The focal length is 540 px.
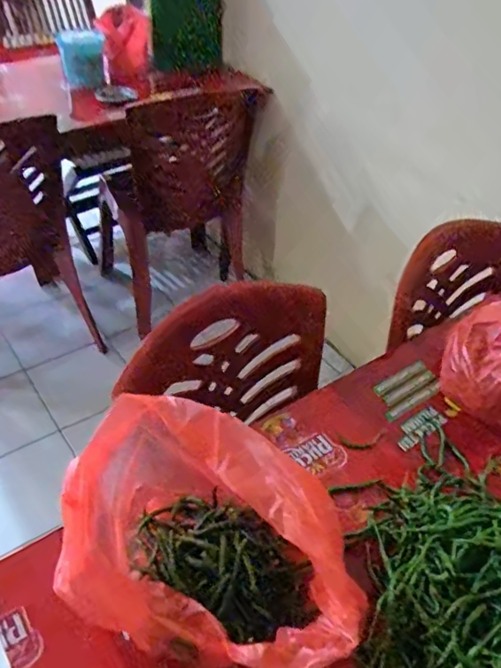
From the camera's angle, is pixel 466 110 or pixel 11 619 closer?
pixel 11 619

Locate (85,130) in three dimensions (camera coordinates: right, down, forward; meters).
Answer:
(-0.481, -0.592, 1.615)

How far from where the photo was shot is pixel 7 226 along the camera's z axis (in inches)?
68.59

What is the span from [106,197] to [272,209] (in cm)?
63.0

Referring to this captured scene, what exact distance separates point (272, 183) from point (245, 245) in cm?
30.0

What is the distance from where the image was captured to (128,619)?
0.533 metres

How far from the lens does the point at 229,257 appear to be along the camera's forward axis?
2.312m

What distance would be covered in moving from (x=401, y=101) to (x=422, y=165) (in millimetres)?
241

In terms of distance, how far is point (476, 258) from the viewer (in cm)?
106.1

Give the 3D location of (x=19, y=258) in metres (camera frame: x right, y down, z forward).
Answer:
(-0.794, -0.258, 1.891)

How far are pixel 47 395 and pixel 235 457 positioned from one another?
60.18 inches

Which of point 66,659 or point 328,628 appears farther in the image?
point 66,659

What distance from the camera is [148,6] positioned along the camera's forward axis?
162.9cm

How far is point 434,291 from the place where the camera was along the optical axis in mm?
1054

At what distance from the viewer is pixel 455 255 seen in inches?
40.36

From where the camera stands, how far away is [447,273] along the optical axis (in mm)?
1047

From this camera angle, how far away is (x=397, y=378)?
867 millimetres

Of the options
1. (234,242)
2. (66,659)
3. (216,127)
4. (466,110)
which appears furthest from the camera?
(234,242)

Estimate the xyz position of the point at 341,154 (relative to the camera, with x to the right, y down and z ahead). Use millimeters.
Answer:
(323, -639, 1963)

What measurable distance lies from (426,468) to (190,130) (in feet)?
4.207

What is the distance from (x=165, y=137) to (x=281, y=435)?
47.38 inches

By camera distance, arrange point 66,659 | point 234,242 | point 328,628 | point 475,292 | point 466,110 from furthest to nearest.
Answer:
point 234,242, point 466,110, point 475,292, point 66,659, point 328,628

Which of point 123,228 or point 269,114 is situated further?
point 123,228
